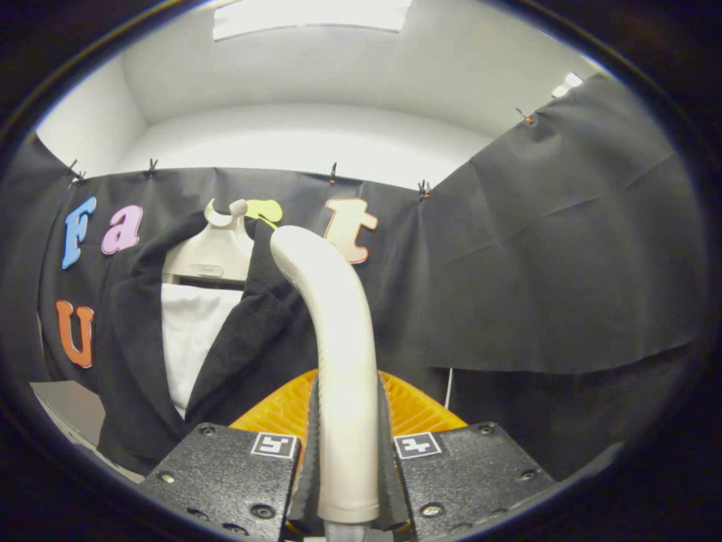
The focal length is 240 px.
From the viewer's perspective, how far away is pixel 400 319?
30.10 inches

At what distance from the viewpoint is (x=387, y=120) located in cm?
219.2

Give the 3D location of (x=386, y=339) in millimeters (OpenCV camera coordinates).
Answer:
(81, 250, 738)

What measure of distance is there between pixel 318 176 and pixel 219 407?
858 millimetres

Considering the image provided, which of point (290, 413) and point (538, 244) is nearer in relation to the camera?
point (290, 413)

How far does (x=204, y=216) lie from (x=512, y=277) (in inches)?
24.29

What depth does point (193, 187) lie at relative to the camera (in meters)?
0.673

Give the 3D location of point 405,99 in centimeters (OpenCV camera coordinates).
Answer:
(55.6, -232.2, 211.3)

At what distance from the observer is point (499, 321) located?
49.6 centimetres

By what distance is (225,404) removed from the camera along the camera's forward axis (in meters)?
0.179

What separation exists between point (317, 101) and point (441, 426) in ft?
10.731

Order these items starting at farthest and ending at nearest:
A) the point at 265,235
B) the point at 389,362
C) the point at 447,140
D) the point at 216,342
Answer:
the point at 447,140, the point at 389,362, the point at 265,235, the point at 216,342

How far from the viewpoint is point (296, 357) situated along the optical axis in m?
0.232

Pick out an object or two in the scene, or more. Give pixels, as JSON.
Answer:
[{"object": "light panel", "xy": [311, 15]}, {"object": "jacket", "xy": [123, 354]}, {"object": "pale hanger", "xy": [217, 252]}]

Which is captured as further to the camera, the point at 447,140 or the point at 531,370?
the point at 447,140

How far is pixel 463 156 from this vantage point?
7.586ft

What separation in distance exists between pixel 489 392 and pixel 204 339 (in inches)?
27.61

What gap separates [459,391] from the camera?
2.159 feet
